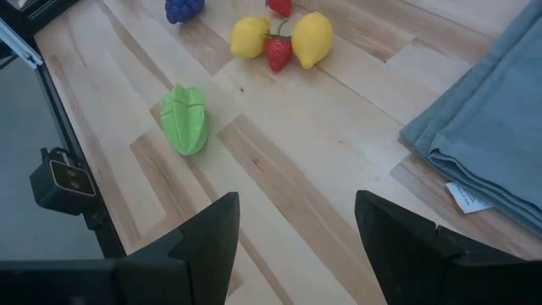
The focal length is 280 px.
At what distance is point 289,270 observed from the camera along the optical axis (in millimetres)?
222

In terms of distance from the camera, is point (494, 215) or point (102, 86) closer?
point (494, 215)

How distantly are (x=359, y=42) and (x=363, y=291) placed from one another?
24.3cm

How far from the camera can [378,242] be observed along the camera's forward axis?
0.286 ft

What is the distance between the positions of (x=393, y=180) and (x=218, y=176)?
16.2 centimetres

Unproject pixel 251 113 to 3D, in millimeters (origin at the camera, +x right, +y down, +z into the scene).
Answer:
(-23, -45, 299)

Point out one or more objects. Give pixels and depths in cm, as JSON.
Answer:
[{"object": "green starfruit", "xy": [184, 119], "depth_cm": 27.8}, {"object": "strawberry", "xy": [278, 52], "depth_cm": 29.4}]

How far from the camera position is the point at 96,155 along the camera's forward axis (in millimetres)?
339

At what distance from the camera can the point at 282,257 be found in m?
0.228

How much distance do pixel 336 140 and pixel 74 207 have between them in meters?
0.273

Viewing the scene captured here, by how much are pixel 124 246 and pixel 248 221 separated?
0.436 ft

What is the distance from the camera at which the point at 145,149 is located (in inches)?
12.60

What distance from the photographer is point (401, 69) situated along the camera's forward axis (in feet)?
0.885

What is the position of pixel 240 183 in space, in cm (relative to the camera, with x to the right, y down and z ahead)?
(-3.1, 2.8, 26.7)

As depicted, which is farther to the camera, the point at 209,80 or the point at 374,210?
the point at 209,80

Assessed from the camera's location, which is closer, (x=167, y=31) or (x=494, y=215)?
(x=494, y=215)

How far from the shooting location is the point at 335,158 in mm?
251

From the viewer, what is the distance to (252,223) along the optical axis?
247 millimetres
